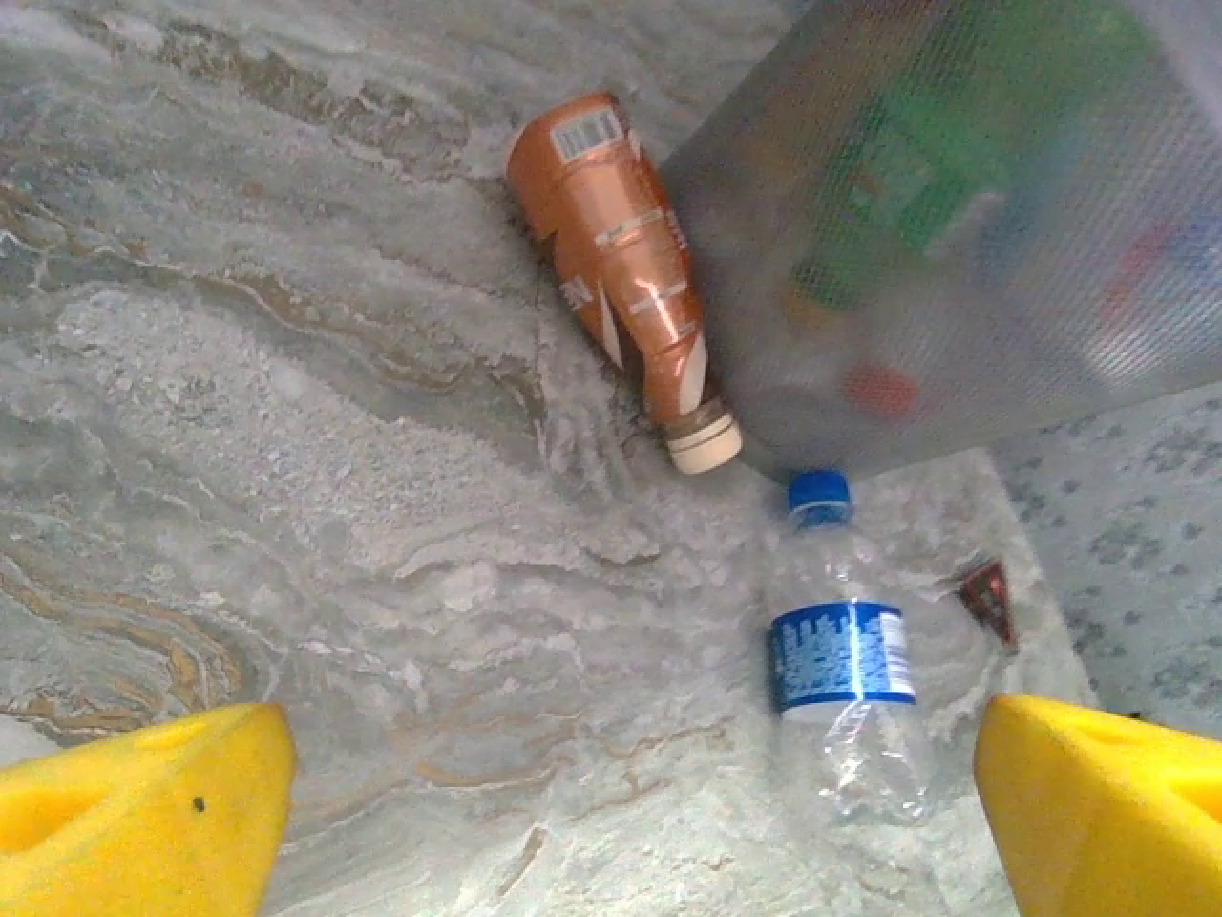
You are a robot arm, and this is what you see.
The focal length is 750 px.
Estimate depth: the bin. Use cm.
31.6

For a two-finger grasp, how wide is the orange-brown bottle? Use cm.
5.3

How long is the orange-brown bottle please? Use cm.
16.3

